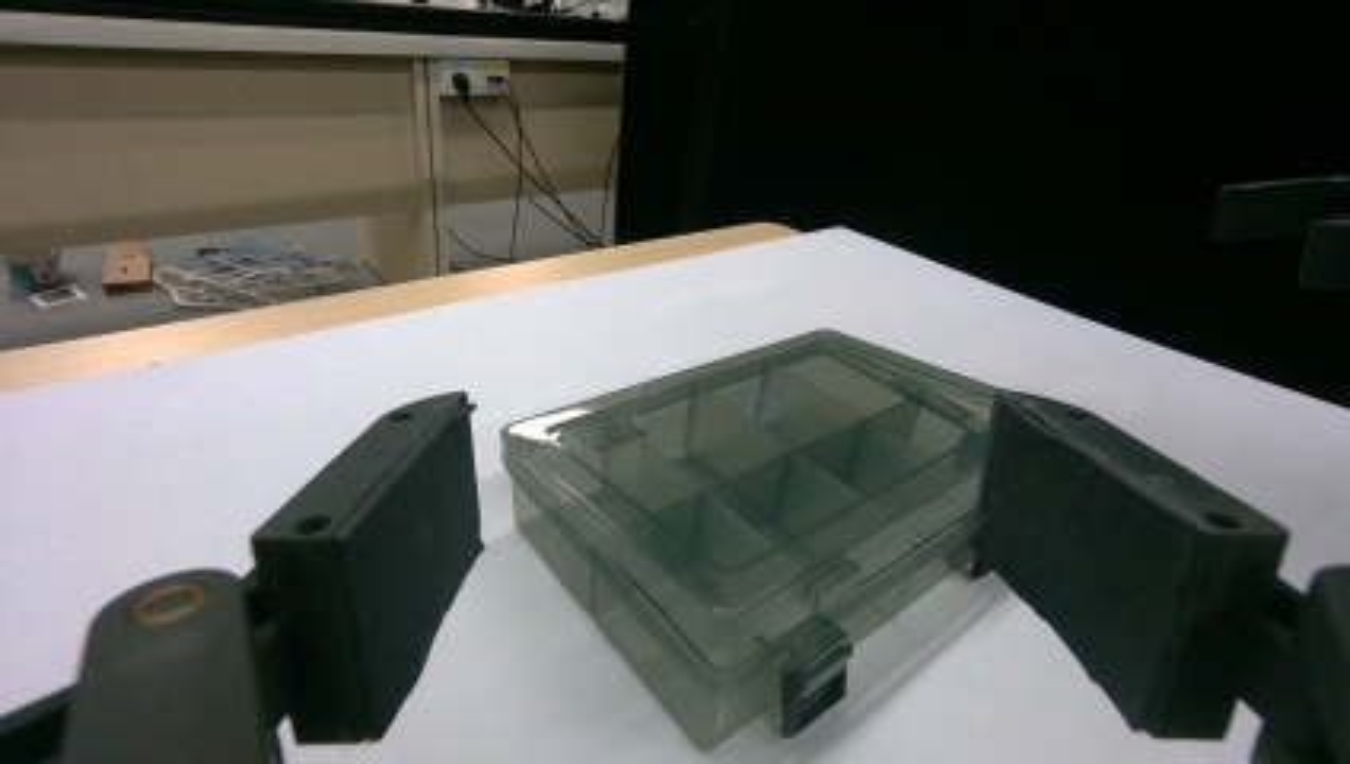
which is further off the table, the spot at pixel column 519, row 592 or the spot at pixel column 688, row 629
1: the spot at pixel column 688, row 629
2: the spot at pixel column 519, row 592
1
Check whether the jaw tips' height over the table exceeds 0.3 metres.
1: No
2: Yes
1
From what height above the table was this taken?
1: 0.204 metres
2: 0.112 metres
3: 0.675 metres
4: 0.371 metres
1
